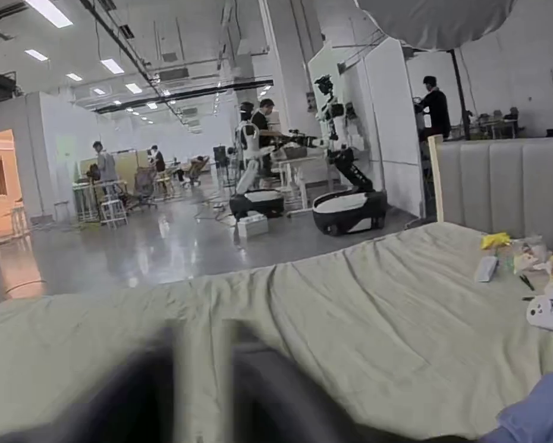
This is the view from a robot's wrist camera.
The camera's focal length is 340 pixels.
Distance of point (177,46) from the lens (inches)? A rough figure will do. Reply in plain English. The camera is separated from point (177,46) by 281 inches.
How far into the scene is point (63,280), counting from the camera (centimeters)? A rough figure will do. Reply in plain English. In camera coordinates, point (63,280) has a depth of 280 centimeters.
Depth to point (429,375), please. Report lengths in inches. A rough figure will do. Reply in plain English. The camera sees point (429,375) at a depth of 23 inches.
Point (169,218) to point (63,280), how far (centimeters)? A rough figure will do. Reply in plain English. Point (169,218) and point (63,280) sit about 271 centimeters from each other.
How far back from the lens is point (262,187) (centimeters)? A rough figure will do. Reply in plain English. From where the picture was taken, point (262,187) is about 475 centimeters away.
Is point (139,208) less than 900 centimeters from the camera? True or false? true
